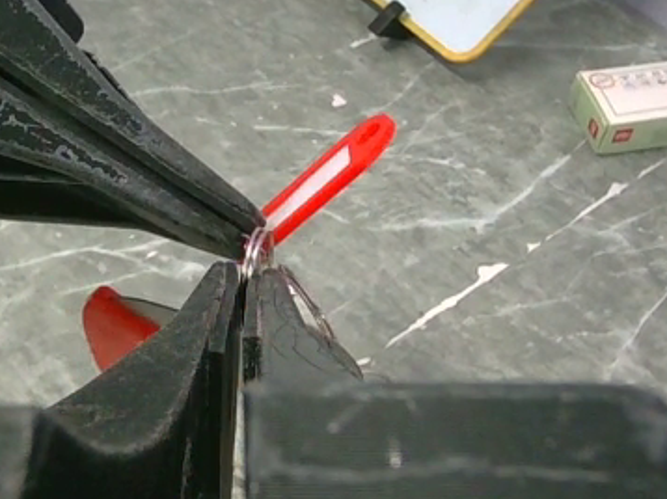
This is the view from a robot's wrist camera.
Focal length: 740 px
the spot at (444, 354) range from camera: 17 inches
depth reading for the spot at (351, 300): 18 inches
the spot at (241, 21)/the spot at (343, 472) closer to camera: the spot at (343, 472)
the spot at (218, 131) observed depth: 21 inches
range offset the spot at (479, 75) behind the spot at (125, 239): 4 inches
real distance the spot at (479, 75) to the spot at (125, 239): 12 inches
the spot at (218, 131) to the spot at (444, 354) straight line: 9 inches
